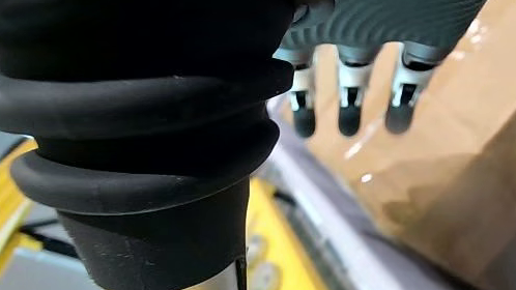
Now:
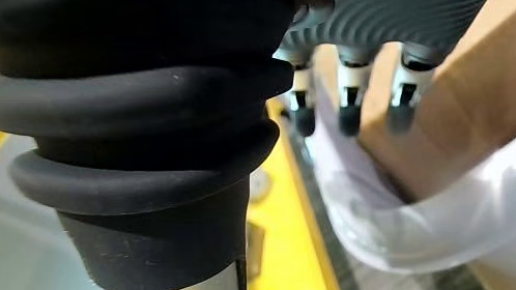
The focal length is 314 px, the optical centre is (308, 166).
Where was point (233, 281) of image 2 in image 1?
on the gripper
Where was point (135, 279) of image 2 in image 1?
on the gripper
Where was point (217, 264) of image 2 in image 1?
on the gripper
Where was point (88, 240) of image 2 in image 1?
on the gripper
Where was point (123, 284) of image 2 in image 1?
on the gripper
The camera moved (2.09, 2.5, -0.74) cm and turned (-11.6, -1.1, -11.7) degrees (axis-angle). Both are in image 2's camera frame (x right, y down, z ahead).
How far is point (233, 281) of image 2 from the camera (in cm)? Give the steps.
Same point in image 1: it moves with the camera, so can't triangulate
Depth ≈ 7.4 cm
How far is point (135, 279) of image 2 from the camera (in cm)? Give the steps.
Same point in image 1: it moves with the camera, so can't triangulate
Depth ≈ 6.2 cm
